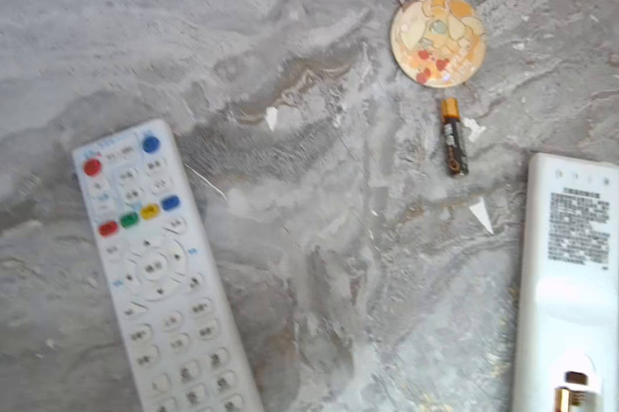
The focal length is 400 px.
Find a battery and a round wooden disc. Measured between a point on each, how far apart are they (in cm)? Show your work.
Battery: pixel (449, 107), depth ≈ 22.6 cm
Round wooden disc: pixel (437, 36), depth ≈ 23.7 cm
Difference across the image ≈ 4.3 cm
Depth difference = 23.7 − 22.6 = 1.1 cm
Total distance = √(difference across the image² + depth difference²) = √(4.3² + 1.1²) = 4.4 cm
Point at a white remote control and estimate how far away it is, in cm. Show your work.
Location: (194, 382)
Opposite edges: (124, 341), (229, 307)
Span in the image = √((229 − 124)² + (341 − 307)²) = 110 px
True span ≈ 5.0 cm
Depth = focal length × true span / span in the image = 400 × 5.0 / 110 = 18.2 cm
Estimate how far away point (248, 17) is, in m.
0.24
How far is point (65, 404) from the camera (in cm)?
19.9
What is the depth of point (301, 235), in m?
0.22
